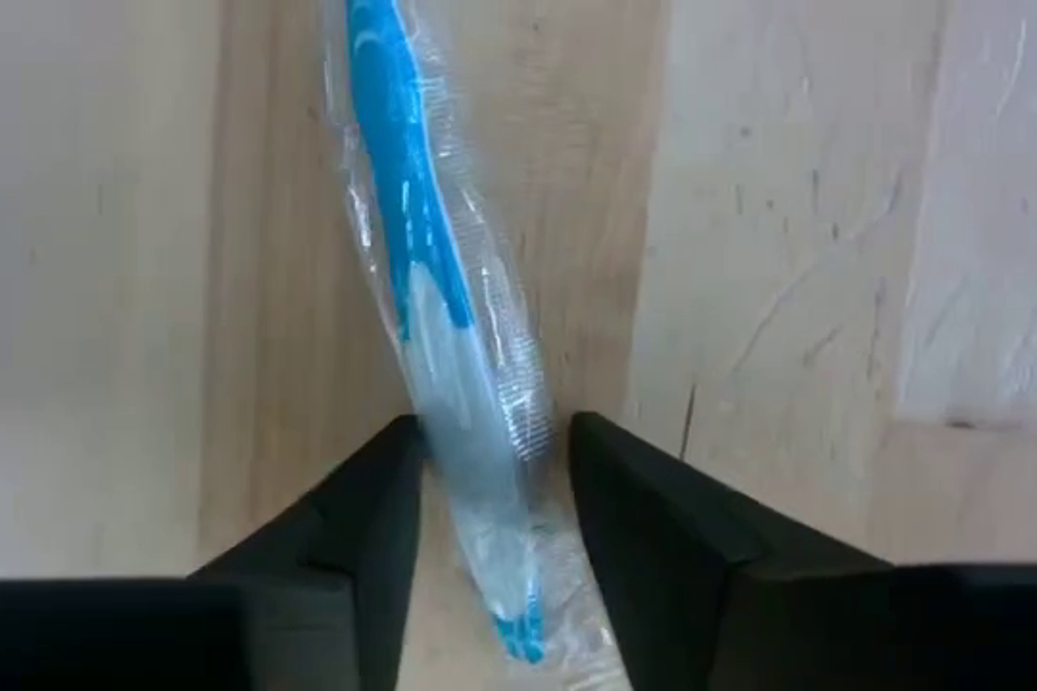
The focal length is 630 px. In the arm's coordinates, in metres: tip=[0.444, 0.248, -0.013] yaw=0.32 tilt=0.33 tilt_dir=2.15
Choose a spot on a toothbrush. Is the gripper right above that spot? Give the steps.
Toothbrush: at (448, 371)
Going straight down, the gripper lands at: (508, 446)
Error right in the image ≈ -0.009 m
Error up in the image ≈ 0.015 m
Image right, in the arm's axes = (cos(yaw), sin(yaw)) = (cos(0.32), sin(0.32)) = (0.949, 0.315)
Image up, in the arm's axes = (-sin(yaw), cos(yaw)) = (-0.315, 0.949)
Move = error right × image right + error up × image up = -0.009 × (0.949, 0.315) + 0.015 × (-0.315, 0.949) = (-0.013, 0.011) m
Goal = tip + move = (0.444, 0.248) + (-0.013, 0.011) = (0.431, 0.259) m
Distance to move = √((-0.013)² + 0.011²) = 0.017 m
Lined up (within 0.02 m)? 0.017 < 0.02, so yes
